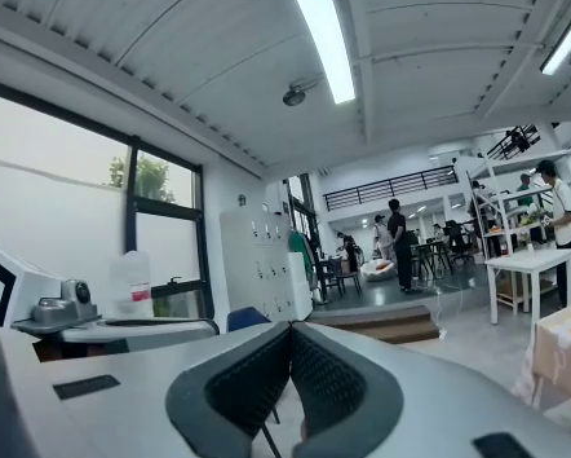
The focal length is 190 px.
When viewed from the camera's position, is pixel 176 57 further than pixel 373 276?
No

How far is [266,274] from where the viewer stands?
6.898ft

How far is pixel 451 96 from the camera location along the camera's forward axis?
1.780 meters

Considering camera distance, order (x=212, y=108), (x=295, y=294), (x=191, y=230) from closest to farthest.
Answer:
1. (x=212, y=108)
2. (x=191, y=230)
3. (x=295, y=294)

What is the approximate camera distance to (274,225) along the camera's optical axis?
2.483m

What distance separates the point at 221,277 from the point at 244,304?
0.396 meters

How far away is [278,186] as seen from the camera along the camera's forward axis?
152.02 inches

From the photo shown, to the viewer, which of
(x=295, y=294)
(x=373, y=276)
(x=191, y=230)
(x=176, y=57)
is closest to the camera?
(x=176, y=57)

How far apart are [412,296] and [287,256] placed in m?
2.011

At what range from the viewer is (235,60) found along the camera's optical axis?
1.324 meters

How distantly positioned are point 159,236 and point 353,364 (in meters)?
2.111

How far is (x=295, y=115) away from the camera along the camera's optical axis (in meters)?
2.157

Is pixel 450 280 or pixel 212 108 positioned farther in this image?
pixel 450 280

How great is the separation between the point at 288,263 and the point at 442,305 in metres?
2.257

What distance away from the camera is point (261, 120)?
216.9 centimetres

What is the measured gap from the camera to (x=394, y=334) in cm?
191.8

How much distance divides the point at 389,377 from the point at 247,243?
6.606 ft

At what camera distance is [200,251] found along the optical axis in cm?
213.5

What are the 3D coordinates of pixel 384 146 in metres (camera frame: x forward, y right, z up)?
(2.611, 1.495, 1.243)

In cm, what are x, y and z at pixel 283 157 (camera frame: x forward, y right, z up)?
(308.8, -3.6, 118.3)

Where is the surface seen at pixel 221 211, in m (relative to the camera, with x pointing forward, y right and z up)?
(2.243, -0.759, 0.205)

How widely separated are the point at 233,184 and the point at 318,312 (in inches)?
89.74

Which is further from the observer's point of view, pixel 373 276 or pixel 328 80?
pixel 373 276
